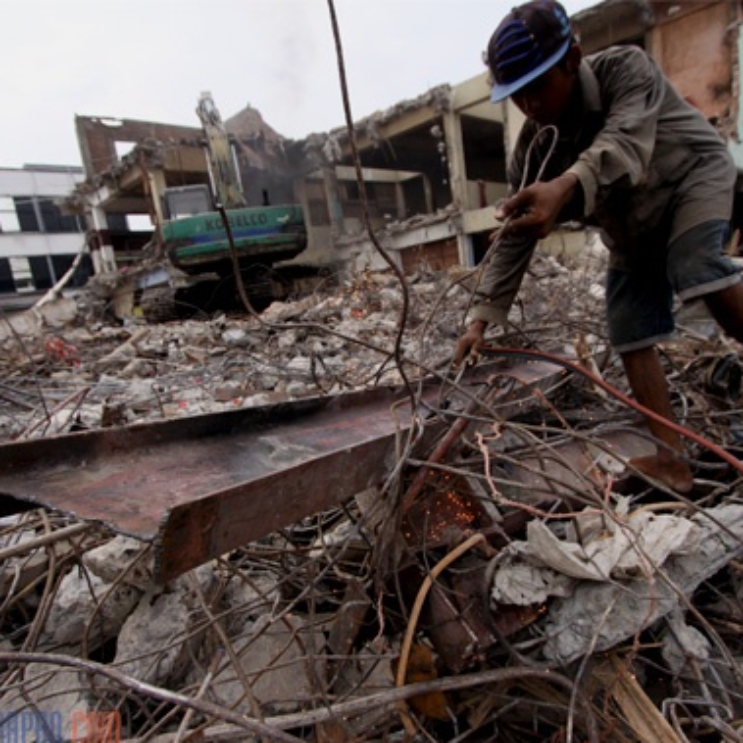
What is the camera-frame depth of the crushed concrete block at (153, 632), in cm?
134.6
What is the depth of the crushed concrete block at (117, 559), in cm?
148.4
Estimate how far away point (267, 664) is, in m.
1.259
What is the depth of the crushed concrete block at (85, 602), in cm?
146.3
